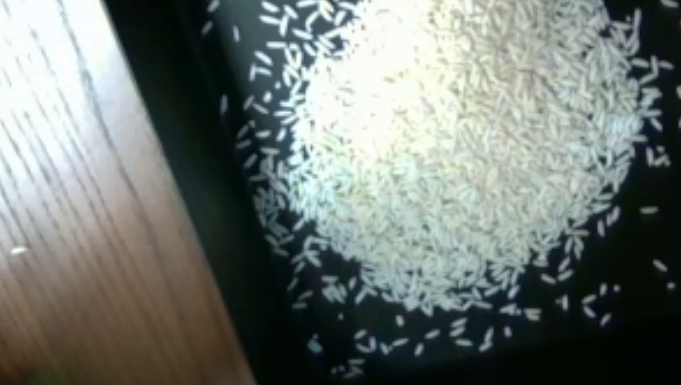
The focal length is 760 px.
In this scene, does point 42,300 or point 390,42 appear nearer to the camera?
point 390,42

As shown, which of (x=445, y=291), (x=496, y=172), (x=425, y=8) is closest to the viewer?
(x=425, y=8)

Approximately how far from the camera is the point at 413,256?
0.287 metres

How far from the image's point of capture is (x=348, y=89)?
258 mm

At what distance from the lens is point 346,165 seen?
10.66 inches

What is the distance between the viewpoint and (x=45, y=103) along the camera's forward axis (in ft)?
0.879

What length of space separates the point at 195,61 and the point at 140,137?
0.038 metres

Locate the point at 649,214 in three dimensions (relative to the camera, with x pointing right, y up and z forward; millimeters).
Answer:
(114, -8, 276)

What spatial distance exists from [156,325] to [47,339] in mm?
47

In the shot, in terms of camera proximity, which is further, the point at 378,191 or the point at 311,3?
the point at 378,191

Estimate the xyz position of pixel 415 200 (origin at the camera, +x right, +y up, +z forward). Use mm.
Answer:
(28, -3, 276)

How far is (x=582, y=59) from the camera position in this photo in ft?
0.820

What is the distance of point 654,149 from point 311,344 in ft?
0.494

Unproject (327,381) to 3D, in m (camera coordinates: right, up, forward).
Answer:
(-0.005, -0.077, 0.314)

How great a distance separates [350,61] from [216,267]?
0.287ft

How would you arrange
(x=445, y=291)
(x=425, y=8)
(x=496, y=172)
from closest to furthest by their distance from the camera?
1. (x=425, y=8)
2. (x=496, y=172)
3. (x=445, y=291)

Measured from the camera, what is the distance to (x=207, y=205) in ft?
0.880

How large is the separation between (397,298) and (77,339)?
13.4 centimetres

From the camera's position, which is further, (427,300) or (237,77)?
(427,300)

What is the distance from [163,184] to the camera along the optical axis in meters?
0.281

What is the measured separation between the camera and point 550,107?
258 mm

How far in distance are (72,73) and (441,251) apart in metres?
0.148

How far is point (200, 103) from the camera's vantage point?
26.0cm
